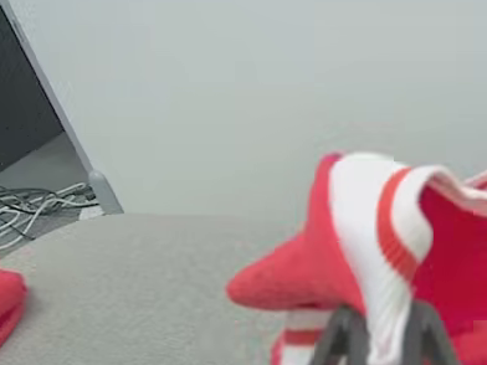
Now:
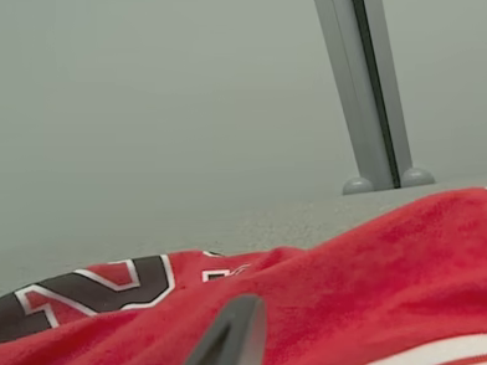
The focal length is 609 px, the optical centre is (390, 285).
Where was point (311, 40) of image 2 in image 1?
out of view
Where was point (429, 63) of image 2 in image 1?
out of view
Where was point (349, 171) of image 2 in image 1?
out of view
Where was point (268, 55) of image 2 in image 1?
out of view
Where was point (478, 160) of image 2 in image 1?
out of view
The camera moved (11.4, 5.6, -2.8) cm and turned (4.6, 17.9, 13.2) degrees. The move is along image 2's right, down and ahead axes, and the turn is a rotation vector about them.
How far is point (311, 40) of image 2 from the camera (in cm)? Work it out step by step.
Same point in image 1: out of view, so can't triangulate
Depth by eye: about 63.0 cm
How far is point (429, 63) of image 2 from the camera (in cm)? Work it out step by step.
Same point in image 1: out of view, so can't triangulate
Depth by eye: about 63.5 cm
